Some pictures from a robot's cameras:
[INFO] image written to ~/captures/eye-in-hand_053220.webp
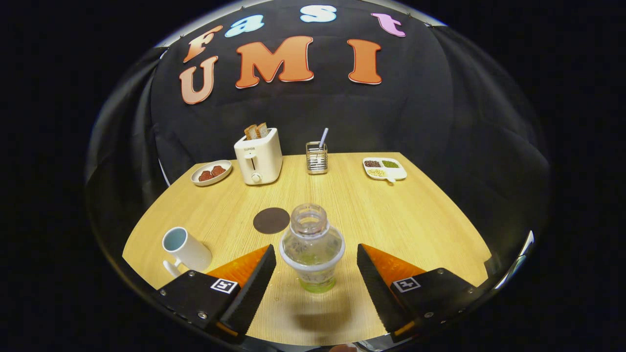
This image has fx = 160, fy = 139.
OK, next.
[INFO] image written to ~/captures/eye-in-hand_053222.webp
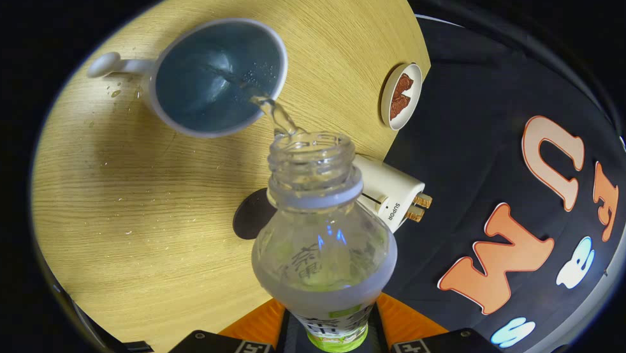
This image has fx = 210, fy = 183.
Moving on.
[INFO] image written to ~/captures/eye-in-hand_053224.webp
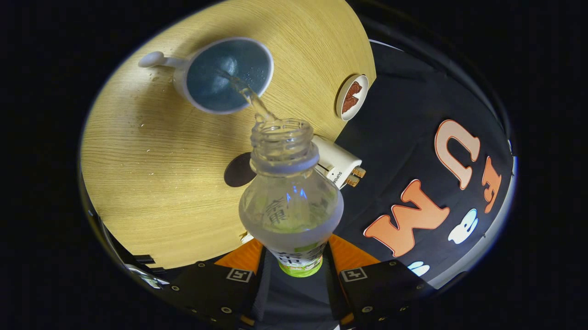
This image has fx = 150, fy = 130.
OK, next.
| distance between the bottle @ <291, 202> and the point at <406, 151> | 0.64 m |
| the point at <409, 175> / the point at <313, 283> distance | 0.86 m |
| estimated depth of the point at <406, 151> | 0.51 m |
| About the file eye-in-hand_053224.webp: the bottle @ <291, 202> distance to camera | 0.07 m |
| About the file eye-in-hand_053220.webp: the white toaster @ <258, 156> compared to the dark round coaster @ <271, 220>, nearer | The dark round coaster |
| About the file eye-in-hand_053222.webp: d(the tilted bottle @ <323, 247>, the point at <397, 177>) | 0.37 m |
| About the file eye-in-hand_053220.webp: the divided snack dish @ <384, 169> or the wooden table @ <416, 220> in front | The wooden table |
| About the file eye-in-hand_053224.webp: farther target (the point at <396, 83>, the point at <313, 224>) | The point at <396, 83> |
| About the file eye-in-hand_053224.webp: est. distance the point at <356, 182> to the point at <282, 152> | 0.45 m |
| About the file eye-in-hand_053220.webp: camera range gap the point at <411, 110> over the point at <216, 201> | 0.16 m |
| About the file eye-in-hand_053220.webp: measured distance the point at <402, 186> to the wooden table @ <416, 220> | 0.17 m |
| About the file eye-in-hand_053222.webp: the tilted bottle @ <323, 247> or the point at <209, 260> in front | The tilted bottle @ <323, 247> |
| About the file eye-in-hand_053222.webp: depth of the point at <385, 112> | 0.42 m |
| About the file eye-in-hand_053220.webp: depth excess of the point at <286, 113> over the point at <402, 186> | 0.14 m |
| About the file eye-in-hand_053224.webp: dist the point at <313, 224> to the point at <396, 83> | 0.85 m |
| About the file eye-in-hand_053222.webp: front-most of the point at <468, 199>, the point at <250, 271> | The point at <250, 271> |
